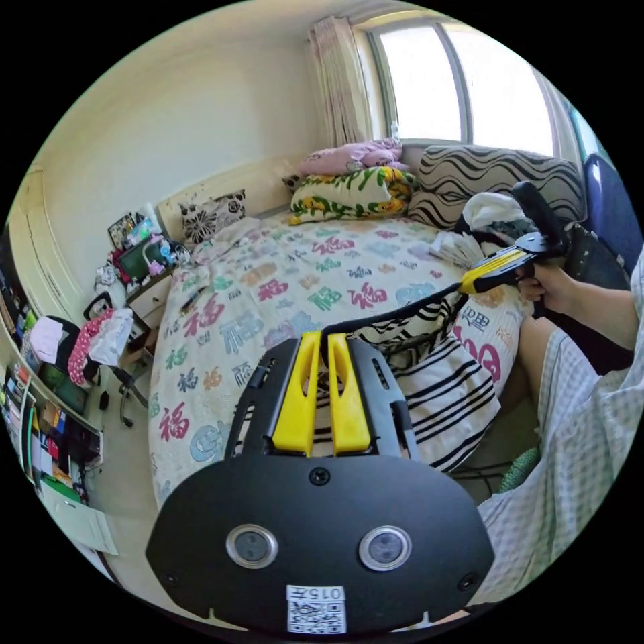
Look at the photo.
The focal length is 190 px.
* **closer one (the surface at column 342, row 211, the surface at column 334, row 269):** the surface at column 334, row 269
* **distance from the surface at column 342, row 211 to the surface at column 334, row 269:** 0.83 meters
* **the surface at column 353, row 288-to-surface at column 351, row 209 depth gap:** 0.58 meters
